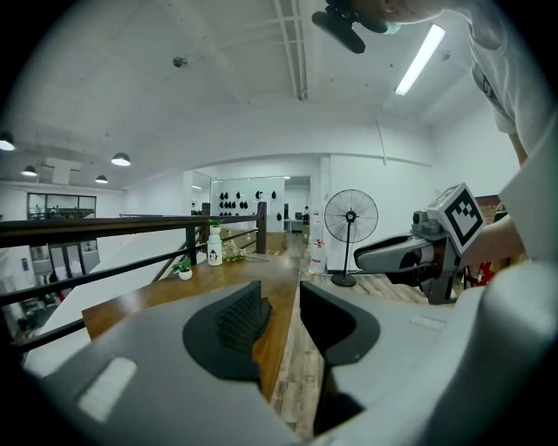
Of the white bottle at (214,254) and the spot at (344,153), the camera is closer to the white bottle at (214,254).
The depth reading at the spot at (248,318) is 0.3 feet.
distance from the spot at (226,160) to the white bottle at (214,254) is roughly 7.6 feet
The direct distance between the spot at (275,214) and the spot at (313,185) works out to 4.7 feet.
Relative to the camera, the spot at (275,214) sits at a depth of 13.5 feet.
